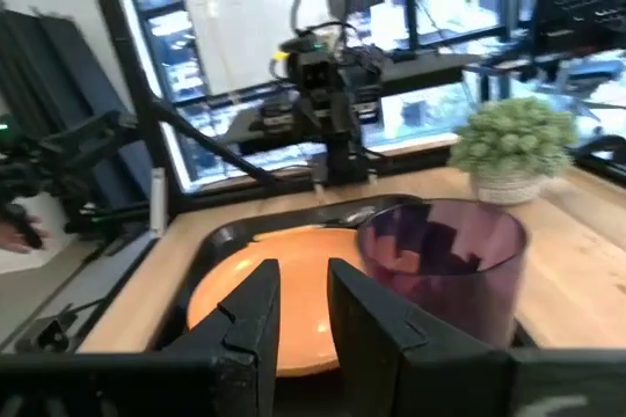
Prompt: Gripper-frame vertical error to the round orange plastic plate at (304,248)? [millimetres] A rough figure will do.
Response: down by 177

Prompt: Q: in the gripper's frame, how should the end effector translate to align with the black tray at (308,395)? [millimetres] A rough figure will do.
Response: right by 21, down by 208

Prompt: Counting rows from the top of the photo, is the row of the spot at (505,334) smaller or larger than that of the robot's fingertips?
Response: larger

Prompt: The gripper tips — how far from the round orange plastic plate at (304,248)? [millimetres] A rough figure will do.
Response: 414

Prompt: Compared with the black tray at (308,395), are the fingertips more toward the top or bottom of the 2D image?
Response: top

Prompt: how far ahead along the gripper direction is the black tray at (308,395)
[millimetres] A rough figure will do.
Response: 150

